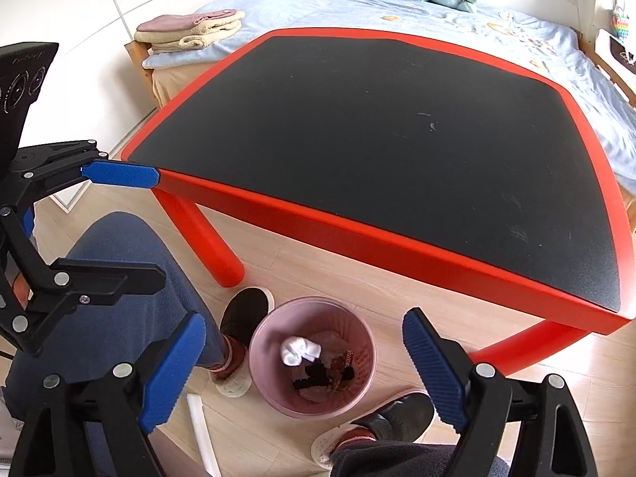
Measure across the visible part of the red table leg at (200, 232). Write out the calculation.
Physical size ~ 6.5 cm
Edges: (187, 243), (211, 224)
Apparent size = sqrt((211 - 187)**2 + (243 - 224)**2) = 31 px
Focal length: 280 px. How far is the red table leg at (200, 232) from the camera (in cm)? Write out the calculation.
Distance from the camera = focal length * physical size / apparent size = 280 * 6.5 / 31 = 58.7 cm
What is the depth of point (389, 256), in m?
0.23
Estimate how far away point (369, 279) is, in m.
0.69
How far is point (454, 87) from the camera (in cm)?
32.0
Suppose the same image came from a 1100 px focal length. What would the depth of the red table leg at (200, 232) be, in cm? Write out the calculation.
Distance from the camera = focal length * physical size / apparent size = 1100 * 6.5 / 31 = 230.6 cm
